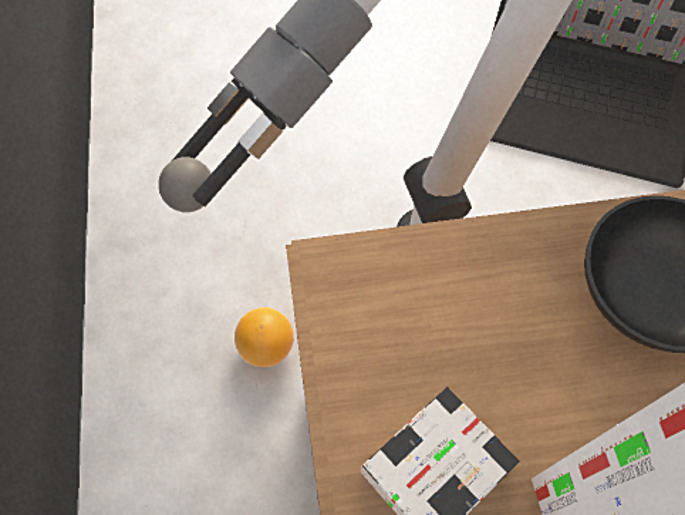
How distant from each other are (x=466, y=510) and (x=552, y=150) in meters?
0.801

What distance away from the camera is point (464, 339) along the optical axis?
1.891ft

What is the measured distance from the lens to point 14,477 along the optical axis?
0.874m

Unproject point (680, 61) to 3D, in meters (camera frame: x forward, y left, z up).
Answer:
(1.244, -0.545, 0.316)

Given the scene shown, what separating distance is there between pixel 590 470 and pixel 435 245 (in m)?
0.232

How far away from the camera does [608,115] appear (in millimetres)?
1213

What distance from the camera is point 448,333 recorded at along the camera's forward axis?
0.578m

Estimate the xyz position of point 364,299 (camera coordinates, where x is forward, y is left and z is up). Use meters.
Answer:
(0.588, -0.017, -0.032)

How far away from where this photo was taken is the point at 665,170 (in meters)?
1.173

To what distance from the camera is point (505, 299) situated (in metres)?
0.590

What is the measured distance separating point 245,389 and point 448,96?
1.880ft

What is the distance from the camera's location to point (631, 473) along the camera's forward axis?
1.214 feet

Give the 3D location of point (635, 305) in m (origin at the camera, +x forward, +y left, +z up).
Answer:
(0.585, -0.221, -0.036)

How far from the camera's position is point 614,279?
59.3cm

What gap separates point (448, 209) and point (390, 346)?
0.419m

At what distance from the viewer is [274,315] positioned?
3.314 feet
